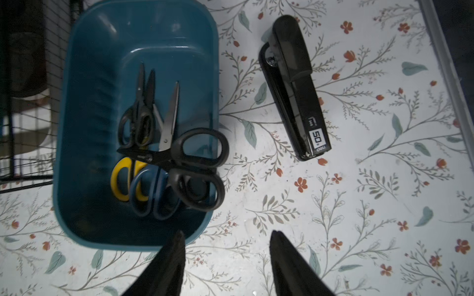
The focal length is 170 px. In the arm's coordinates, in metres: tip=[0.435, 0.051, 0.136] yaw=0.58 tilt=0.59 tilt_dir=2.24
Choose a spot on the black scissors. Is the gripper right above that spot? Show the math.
Black scissors: at (186, 169)
Going straight down, the gripper lands at: (240, 199)
Gap right in the picture: about -0.052 m
Gap up in the picture: about 0.038 m
Picture right, in the arm's axes = (cos(yaw), sin(yaw)) = (cos(0.58), sin(0.58)) = (0.836, 0.548)
Picture up, in the arm's axes = (-sin(yaw), cos(yaw)) = (-0.548, 0.836)
Move = gap right * picture right + gap up * picture up = -0.052 * (0.836, 0.548) + 0.038 * (-0.548, 0.836) = (-0.064, 0.003) m
Goal = tip + move = (0.435, 0.051) + (-0.064, 0.003) = (0.371, 0.054) m
Distance to move = sqrt((-0.064)^2 + 0.003^2) = 0.064 m
Lined up (within 0.02 m)? 0.064 >= 0.02, so no
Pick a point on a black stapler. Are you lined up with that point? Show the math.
Black stapler: at (284, 57)
Going straight down, the gripper lands at: (240, 199)
Gap right in the picture: about 0.046 m
Gap up in the picture: about 0.147 m
Picture right, in the arm's axes = (cos(yaw), sin(yaw)) = (cos(0.58), sin(0.58)) = (0.836, 0.548)
Picture up, in the arm's axes = (-sin(yaw), cos(yaw)) = (-0.548, 0.836)
Move = gap right * picture right + gap up * picture up = 0.046 * (0.836, 0.548) + 0.147 * (-0.548, 0.836) = (-0.042, 0.148) m
Goal = tip + move = (0.435, 0.051) + (-0.042, 0.148) = (0.393, 0.199) m
Distance to move = sqrt((-0.042)^2 + 0.148^2) = 0.154 m
Lined up (within 0.02 m)? 0.154 >= 0.02, so no
